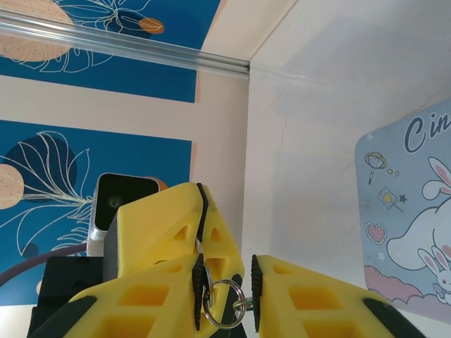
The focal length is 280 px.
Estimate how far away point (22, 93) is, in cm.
65.1
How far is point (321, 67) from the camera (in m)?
0.422
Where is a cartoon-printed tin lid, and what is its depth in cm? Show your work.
Location: (403, 158)
Edge pixels: (403, 118), (403, 308)
Span in pixels = 308 - 118 = 190 px
True span ≈ 12.8 cm
Depth = focal length * true span / span in pixels = 280 * 12.8 / 190 = 18.9 cm
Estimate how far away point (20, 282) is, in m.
0.609
